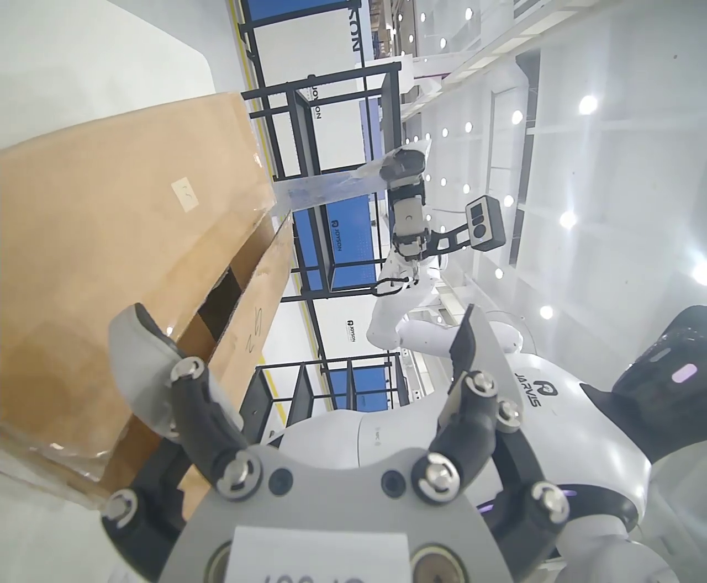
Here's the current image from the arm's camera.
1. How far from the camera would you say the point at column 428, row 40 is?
Roughly 4.284 m.
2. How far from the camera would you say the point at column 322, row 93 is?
Roughly 2.464 m.
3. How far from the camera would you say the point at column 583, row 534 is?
Roughly 0.300 m.
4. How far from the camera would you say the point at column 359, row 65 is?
Roughly 2.359 m.
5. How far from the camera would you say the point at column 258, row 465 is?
Roughly 0.057 m.
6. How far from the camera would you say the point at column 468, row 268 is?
Roughly 5.501 m.
